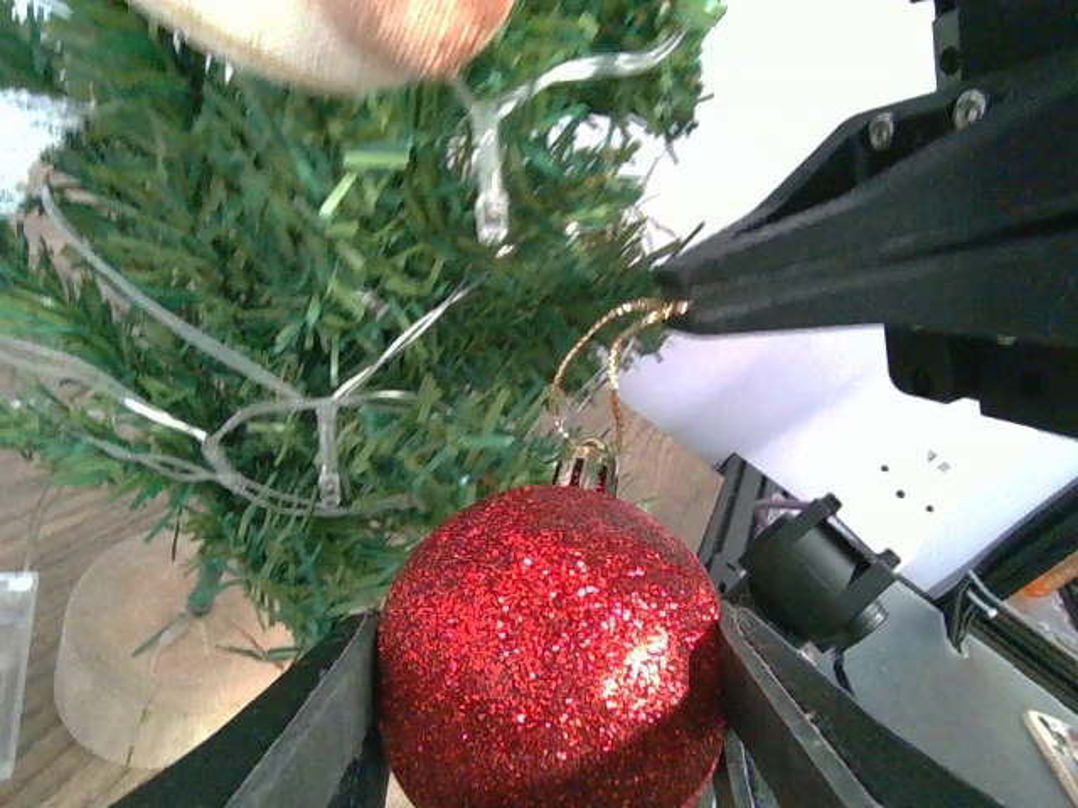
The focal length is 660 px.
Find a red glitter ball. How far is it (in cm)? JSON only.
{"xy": [548, 632], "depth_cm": 7.2}
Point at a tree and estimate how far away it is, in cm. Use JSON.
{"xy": [199, 172], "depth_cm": 15.5}
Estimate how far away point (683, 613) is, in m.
0.079
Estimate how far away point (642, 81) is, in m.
0.152
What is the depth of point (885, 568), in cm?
40.2
